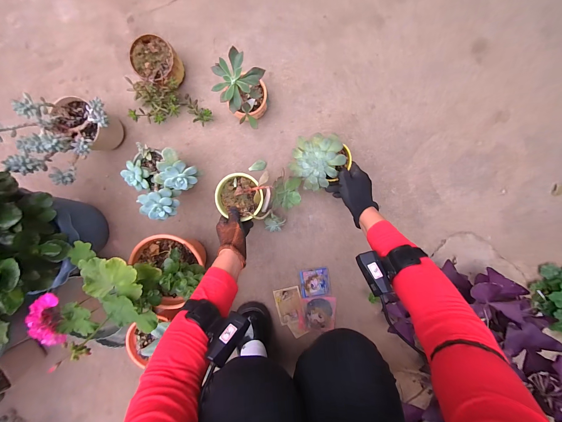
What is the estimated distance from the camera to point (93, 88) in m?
0.618

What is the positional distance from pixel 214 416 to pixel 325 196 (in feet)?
1.602

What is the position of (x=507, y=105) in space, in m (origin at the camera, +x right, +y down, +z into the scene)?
(0.559, -0.260, 0.588)

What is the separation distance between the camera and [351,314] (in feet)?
2.222

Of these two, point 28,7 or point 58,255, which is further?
point 28,7

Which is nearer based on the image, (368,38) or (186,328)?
(186,328)

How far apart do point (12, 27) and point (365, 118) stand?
93.4 centimetres

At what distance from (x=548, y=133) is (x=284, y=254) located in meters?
0.719

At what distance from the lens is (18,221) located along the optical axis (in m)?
0.403

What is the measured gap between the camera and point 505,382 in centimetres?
24.7

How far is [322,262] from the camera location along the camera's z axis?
65.9 cm

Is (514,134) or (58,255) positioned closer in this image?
(58,255)

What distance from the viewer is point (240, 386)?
32.2cm

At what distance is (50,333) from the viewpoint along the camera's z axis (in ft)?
1.341

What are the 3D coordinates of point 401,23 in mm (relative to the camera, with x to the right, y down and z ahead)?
(290, -454, 576)

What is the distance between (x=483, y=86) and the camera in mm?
586

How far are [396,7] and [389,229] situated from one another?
550mm

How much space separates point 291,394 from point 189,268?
30.5cm

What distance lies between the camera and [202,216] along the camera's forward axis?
65.7cm

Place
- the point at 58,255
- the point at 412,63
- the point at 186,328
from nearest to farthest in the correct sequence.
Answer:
1. the point at 186,328
2. the point at 58,255
3. the point at 412,63

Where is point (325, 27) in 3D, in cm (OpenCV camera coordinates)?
(10.9, -45.5, 59.0)

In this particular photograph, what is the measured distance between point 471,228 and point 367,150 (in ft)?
1.109

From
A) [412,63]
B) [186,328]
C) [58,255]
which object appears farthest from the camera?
[412,63]
